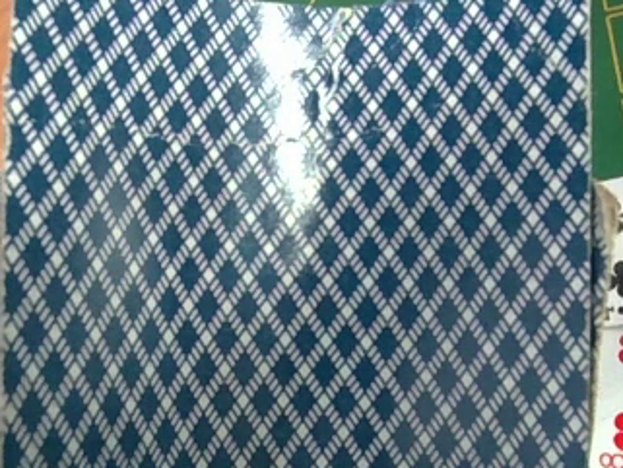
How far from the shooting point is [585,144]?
7.1 centimetres

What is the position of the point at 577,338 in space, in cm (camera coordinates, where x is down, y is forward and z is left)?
(0.9, 6.8, -2.4)

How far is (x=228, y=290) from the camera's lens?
70 millimetres

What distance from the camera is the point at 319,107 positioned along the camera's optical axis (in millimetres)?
73

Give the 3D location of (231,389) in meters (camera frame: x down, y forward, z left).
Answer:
(0.014, 0.069, 0.007)

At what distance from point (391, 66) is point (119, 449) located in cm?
4.4

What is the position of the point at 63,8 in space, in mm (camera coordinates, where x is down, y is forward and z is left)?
(-20, 69, 23)

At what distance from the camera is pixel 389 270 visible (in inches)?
2.78

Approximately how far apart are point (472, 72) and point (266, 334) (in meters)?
0.032

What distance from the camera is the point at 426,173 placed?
0.236ft

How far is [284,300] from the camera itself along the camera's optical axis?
0.070 m

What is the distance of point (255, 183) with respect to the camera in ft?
0.235

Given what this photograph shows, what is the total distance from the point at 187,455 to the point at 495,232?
35 millimetres

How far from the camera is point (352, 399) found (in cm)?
6.9

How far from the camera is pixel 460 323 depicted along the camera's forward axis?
7.0 cm

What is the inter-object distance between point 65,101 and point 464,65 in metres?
0.038

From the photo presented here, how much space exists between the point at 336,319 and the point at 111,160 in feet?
0.082
